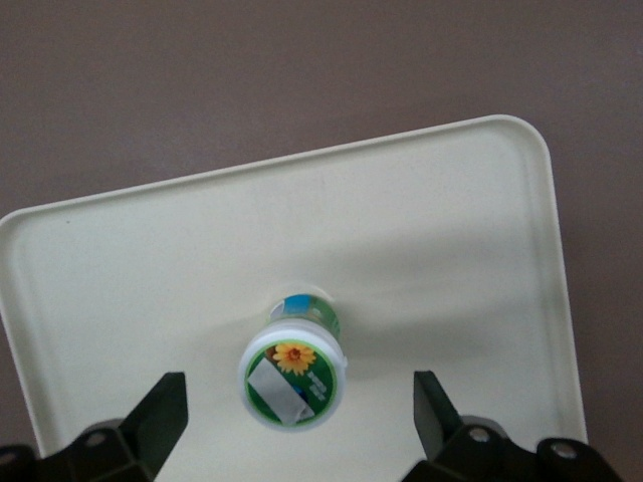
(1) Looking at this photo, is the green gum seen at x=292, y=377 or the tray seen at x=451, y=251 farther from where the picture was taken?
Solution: tray
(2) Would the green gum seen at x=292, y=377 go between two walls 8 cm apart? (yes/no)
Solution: Yes
